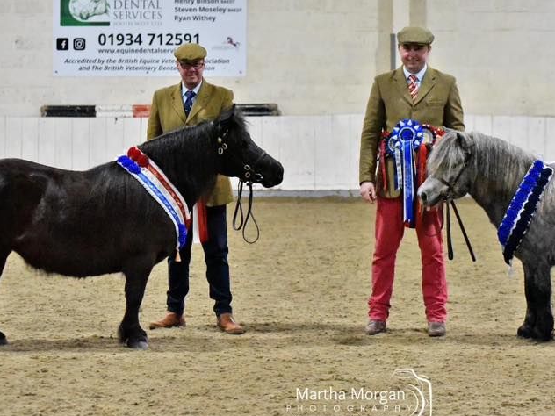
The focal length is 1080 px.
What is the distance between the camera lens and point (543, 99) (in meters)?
16.4

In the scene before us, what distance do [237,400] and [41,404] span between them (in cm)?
82

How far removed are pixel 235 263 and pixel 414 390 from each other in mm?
5026

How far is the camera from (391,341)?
598 cm

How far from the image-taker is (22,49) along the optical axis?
17203mm

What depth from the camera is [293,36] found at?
16668 millimetres

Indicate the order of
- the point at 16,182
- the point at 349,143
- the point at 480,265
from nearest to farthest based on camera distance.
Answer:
1. the point at 16,182
2. the point at 480,265
3. the point at 349,143

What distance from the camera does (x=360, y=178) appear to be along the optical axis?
20.6ft

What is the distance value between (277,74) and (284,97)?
38 centimetres

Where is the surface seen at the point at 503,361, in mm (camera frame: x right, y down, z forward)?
(1130, 767, 5376)

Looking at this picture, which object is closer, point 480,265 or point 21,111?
point 480,265

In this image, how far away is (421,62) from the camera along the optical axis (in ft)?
20.4

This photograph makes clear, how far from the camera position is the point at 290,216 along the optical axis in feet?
43.8

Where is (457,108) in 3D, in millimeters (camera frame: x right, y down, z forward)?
(1043, -579, 6245)

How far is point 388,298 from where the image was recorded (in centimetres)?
629

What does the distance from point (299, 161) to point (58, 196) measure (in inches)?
398

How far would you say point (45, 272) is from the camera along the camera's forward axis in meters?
5.79

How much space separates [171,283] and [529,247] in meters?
2.17

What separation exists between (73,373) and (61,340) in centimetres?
100

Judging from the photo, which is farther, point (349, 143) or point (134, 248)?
point (349, 143)

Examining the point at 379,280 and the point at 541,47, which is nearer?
the point at 379,280

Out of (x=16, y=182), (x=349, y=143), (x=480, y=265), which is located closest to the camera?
(x=16, y=182)

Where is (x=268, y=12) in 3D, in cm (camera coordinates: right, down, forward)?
(-14, -301, 1668)
